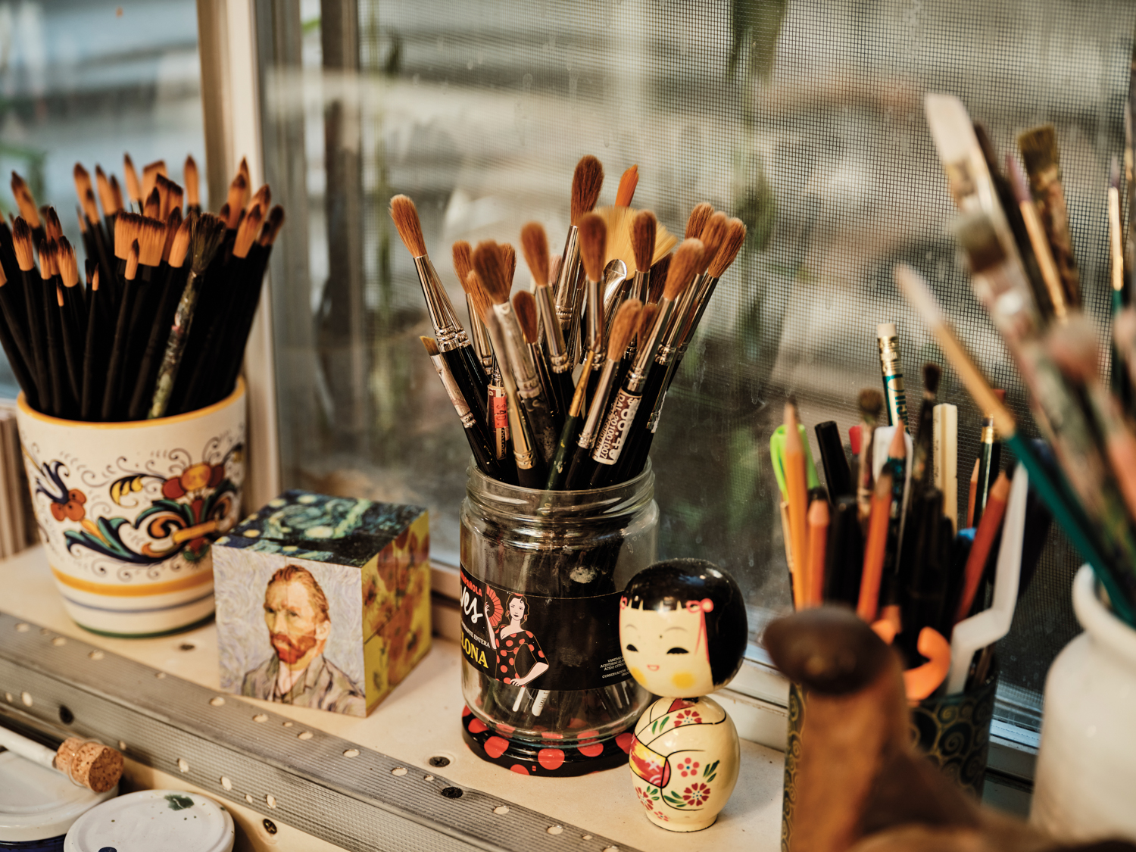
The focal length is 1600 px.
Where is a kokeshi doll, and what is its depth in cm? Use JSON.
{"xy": [683, 670], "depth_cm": 66.4}
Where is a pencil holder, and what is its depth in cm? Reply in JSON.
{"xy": [550, 622], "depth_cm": 70.4}
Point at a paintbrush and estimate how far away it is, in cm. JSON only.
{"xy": [647, 374], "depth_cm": 67.3}
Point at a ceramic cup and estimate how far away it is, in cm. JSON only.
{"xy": [135, 513], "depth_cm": 80.9}
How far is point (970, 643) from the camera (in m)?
0.609
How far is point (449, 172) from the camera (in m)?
0.820
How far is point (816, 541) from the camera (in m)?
0.601
